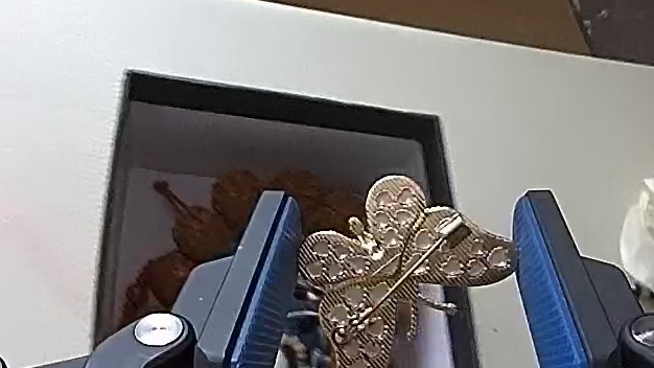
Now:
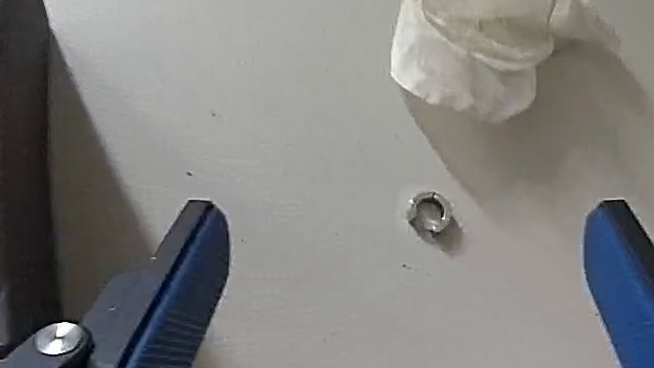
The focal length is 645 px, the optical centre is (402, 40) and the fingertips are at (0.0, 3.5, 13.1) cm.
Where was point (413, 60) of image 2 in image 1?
[640, 259]
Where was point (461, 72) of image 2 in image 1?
out of view
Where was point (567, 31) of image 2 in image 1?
out of view
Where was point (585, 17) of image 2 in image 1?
out of view
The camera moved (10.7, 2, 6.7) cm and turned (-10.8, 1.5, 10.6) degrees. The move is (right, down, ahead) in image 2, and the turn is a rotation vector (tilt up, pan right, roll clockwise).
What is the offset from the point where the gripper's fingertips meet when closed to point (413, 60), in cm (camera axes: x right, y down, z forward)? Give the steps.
Match in image 1: (640, 259)
Lens distortion: too large to triangulate
Estimated depth ≈ 21.2 cm
Right of the camera = (x − centre x) × depth / focal length = (413 − 402) × 21.2 / 645 = 0.4 cm
Down from the camera = (y − centre y) × depth / focal length = (60 − 40) × 21.2 / 645 = 0.7 cm
Offset = (right, down, depth) − fingertips = (0.4, 0.7, 21.2) − (0.0, 3.5, 13.1) = (0.4, -2.8, 8.1) cm
Between the fingers? no
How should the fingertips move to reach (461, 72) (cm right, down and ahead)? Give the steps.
Match in image 1: out of view, so can't triangulate
Estimated depth ≈ 20.8 cm
Right of the camera = (x − centre x) × depth / focal length = (461 − 402) × 20.8 / 645 = 1.9 cm
Down from the camera = (y − centre y) × depth / focal length = (72 − 40) × 20.8 / 645 = 1.0 cm
Offset = (right, down, depth) − fingertips = (1.9, 1.0, 20.8) − (0.0, 3.5, 13.1) = (1.9, -2.5, 7.7) cm
Between the fingers? no
